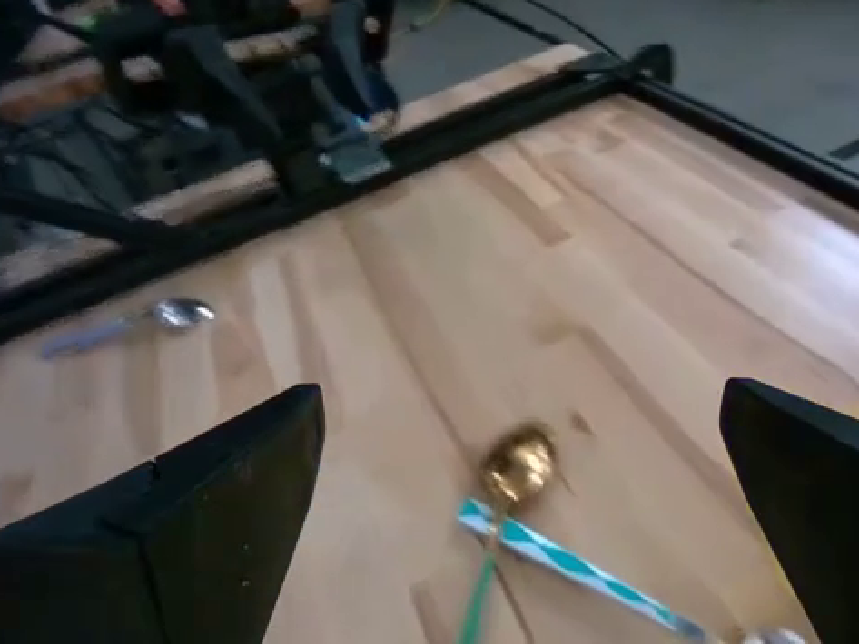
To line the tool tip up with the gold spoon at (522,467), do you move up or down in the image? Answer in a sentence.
To point straight at the gold spoon at (522,467), the robot's hand shifts in its camera picture down.
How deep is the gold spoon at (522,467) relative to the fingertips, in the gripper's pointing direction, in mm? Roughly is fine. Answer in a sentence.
Depth-wise, along the approach, the gold spoon at (522,467) lies in front of the fingers by 193 millimeters.
